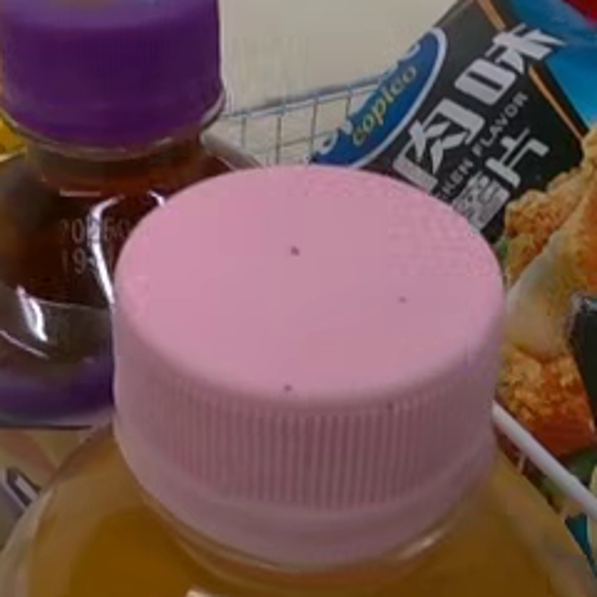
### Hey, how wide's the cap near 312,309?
2.7 cm

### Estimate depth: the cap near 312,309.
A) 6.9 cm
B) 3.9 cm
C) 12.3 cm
A)

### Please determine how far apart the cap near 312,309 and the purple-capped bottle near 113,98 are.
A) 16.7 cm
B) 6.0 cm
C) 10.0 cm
B)

